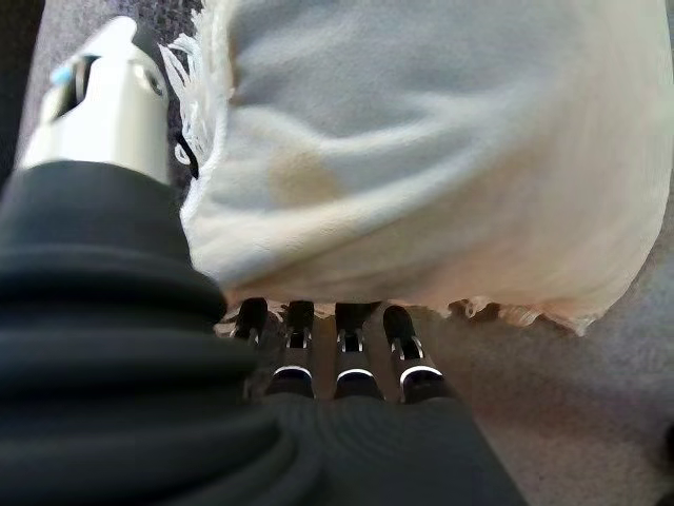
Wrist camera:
> Along the viewing direction, how far away is the surface at (607, 85)?
Options: 0.134 m | 0.064 m
0.134 m
> In terms of distance from the camera, by what margin does the surface at (539, 187) exceed the surface at (361, 182)?
Options: 0.043 m | 0.023 m
0.023 m
> Figure out the depth difference between the surface at (620, 169) and the closer surface at (434, 278)
Options: 0.026 m | 0.049 m
0.026 m
> Give me the range from the camera to the surface at (589, 221).
Options: 0.636 m | 0.333 m | 1.215 m | 0.174 m
0.174 m
> Where along the depth axis is the surface at (574, 242), counting from the camera?
Options: 0.177 m | 0.030 m | 0.098 m | 0.054 m
0.177 m
> Calculate the distance from the surface at (434, 278) to the surface at (574, 242).
Options: 0.093 m | 0.150 m | 0.036 m | 0.058 m
0.093 m
> distance the surface at (589, 221) and the surface at (607, 85)
Options: 0.035 m | 0.017 m | 0.071 m
0.071 m
